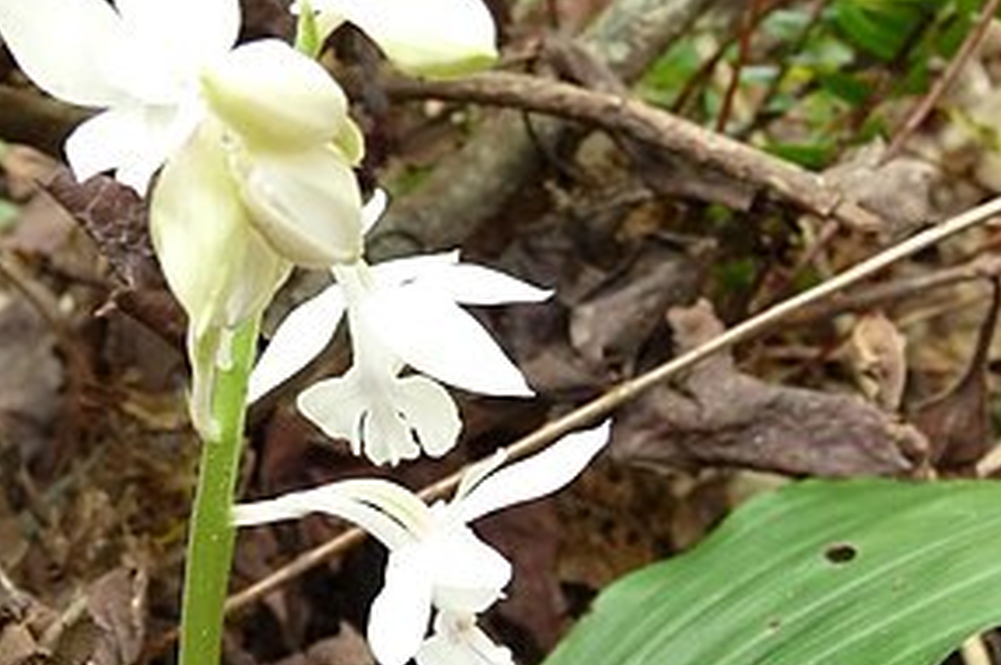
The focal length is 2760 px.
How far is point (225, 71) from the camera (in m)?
0.483
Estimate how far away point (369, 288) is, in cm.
54.3
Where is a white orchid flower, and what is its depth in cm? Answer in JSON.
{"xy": [442, 565], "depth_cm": 54.2}
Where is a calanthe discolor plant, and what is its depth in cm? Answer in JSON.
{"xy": [225, 271], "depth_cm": 49.2}
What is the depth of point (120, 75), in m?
0.492
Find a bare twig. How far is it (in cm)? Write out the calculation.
Pixel: (649, 134)
Edge pixels: (390, 78), (876, 218)
Size in pixels = sqrt((876 - 390)**2 + (218 - 78)**2) = 506 px
Physical size ~ 14.5 cm
Depth = focal length * physical size / size in pixels = 2760 * 14.5 / 506 = 79.1 cm
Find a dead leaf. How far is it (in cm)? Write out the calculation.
Pixel: (761, 421)
Edge pixels: (631, 404), (925, 453)
Size in pixels = sqrt((925 - 631)**2 + (453 - 404)**2) = 298 px
Physical size ~ 8.3 cm
Depth = focal length * physical size / size in pixels = 2760 * 8.3 / 298 = 76.9 cm
